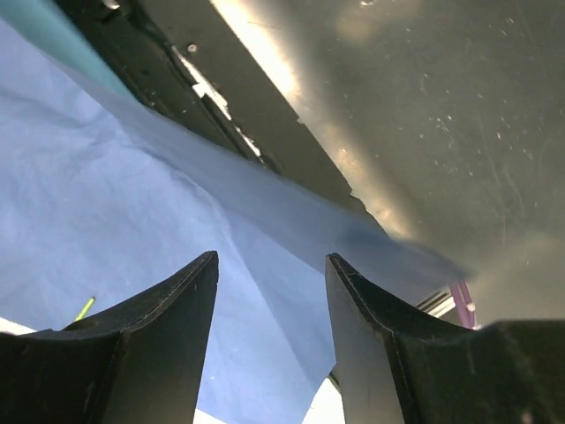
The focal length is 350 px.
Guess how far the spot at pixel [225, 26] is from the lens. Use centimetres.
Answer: I'd say 37 centimetres.
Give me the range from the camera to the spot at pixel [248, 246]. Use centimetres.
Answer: Close to 41 centimetres.
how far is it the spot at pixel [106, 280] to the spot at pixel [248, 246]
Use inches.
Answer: That's roughly 7 inches.
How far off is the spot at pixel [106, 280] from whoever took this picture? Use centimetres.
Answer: Approximately 42 centimetres.
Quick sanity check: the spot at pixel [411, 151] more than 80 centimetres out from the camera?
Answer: no
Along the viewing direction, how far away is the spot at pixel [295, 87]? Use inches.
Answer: It's about 15 inches away.
